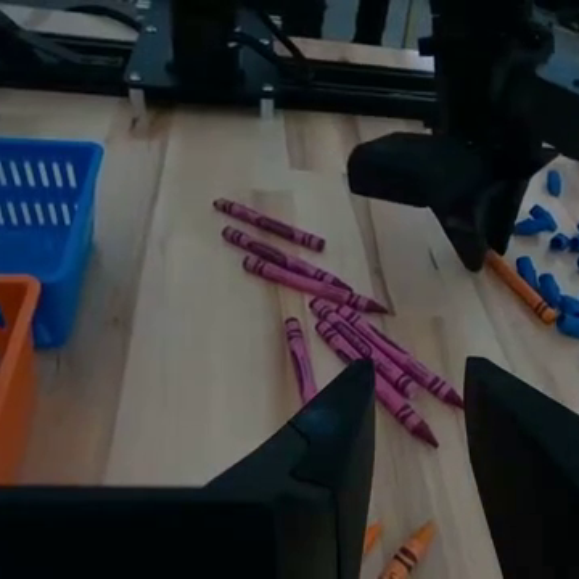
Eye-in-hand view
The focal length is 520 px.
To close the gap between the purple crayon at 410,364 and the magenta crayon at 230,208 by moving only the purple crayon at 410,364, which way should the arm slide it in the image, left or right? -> Left
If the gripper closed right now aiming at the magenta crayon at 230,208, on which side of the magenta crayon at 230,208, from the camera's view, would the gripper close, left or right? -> Right
